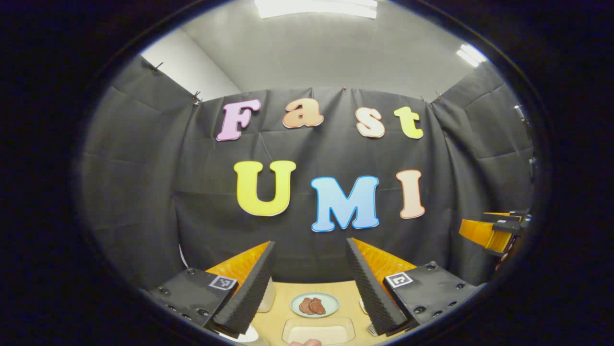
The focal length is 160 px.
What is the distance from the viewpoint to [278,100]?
972 mm

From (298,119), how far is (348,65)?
6.925 ft

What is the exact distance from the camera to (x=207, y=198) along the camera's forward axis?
0.819m

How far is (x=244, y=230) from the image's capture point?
78.3 cm

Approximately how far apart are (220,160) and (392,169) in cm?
105.7

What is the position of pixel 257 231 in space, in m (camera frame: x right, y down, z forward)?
(-0.277, 0.366, 0.781)

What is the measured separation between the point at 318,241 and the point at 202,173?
0.877 metres

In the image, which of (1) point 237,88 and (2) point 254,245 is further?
(1) point 237,88

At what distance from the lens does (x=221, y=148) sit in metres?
0.894

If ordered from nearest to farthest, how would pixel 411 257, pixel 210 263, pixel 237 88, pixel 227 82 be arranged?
pixel 411 257 < pixel 210 263 < pixel 227 82 < pixel 237 88

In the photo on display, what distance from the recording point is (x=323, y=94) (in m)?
0.957

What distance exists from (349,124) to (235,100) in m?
0.910

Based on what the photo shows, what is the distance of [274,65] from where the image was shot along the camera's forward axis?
1.972 meters

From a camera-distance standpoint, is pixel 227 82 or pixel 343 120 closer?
pixel 343 120

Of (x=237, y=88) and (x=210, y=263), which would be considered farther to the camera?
(x=237, y=88)

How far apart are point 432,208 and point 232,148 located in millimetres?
1315

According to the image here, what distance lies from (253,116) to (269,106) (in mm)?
141

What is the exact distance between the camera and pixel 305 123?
0.908 meters

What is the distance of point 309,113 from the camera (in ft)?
3.023

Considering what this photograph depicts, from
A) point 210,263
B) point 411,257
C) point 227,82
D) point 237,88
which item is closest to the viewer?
point 411,257

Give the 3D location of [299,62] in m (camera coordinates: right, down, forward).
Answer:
(-0.123, -2.163, 1.933)

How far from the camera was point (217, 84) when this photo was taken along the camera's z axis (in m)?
1.876

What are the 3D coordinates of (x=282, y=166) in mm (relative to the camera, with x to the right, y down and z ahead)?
(-137, -49, 844)
